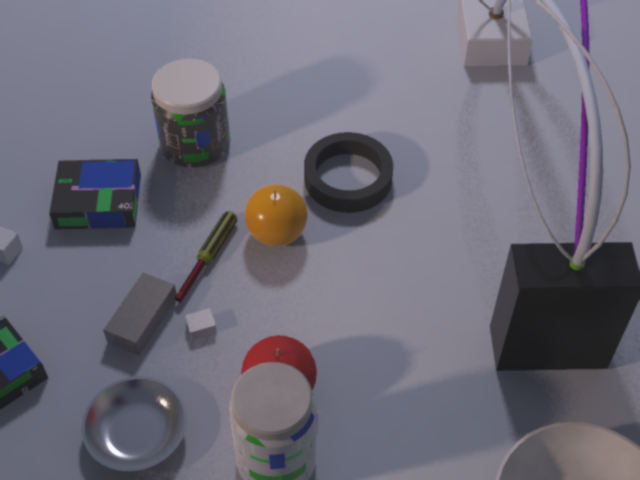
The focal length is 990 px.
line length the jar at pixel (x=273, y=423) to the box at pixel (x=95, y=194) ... 399 millimetres.
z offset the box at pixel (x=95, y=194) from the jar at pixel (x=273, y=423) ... 273 millimetres.
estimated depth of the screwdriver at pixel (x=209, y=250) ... 1059 millimetres.
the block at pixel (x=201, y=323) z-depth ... 1005 millimetres.
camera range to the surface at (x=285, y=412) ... 822 millimetres.
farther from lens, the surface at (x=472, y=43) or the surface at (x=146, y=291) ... The surface at (x=472, y=43).
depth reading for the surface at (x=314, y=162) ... 1126 millimetres.
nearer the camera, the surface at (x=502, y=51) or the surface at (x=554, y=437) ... The surface at (x=554, y=437).
